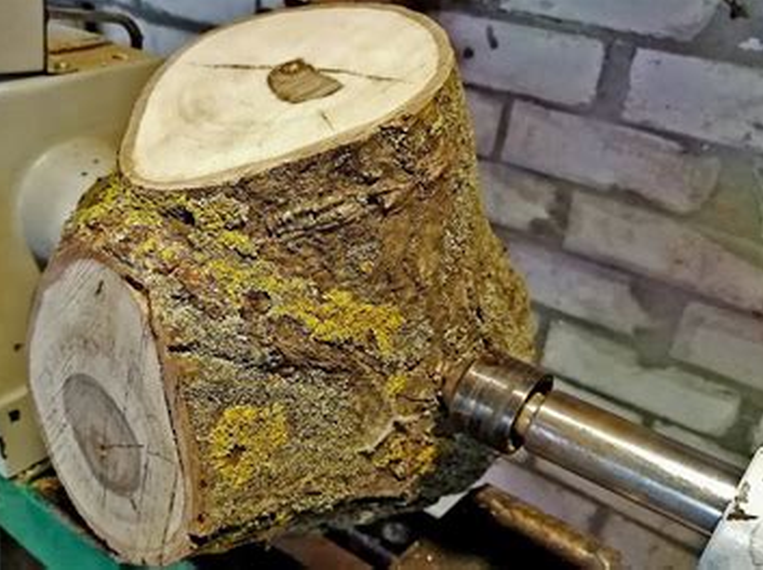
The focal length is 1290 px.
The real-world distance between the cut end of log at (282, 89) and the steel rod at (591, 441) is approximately 28 cm.
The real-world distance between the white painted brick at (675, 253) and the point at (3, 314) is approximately 56 cm.
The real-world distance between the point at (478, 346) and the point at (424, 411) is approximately 6 cm.
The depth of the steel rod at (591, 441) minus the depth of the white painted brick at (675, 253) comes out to -34 cm.
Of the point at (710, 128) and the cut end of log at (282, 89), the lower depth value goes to the cut end of log at (282, 89).
